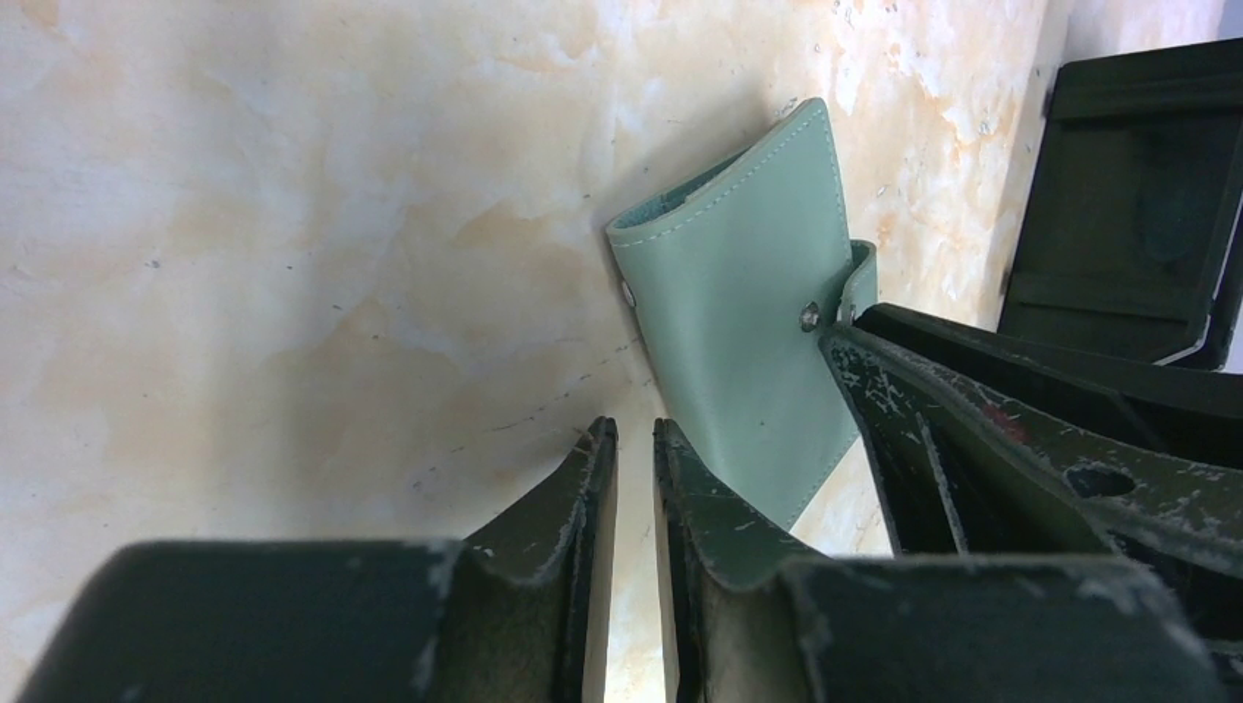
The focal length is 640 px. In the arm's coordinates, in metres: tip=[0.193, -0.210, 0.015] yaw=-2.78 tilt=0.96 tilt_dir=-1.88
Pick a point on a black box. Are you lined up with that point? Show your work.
Black box: at (1144, 205)
Spot straight below the gripper: (611, 426)
Error right in the image ~ 0.267 m
Error up in the image ~ 0.062 m
Image right, in the arm's axes = (cos(yaw), sin(yaw)) = (cos(-2.78), sin(-2.78)) = (-0.935, -0.354)
Image up, in the arm's axes = (-sin(yaw), cos(yaw)) = (0.354, -0.935)
Move = error right * image right + error up * image up = 0.267 * (-0.935, -0.354) + 0.062 * (0.354, -0.935) = (-0.228, -0.152) m
Goal = tip + move = (0.193, -0.210) + (-0.228, -0.152) = (-0.035, -0.362) m
Distance to move = sqrt((-0.228)**2 + (-0.152)**2) = 0.274 m
Lined up (within 0.02 m)? 0.274 >= 0.02, so no
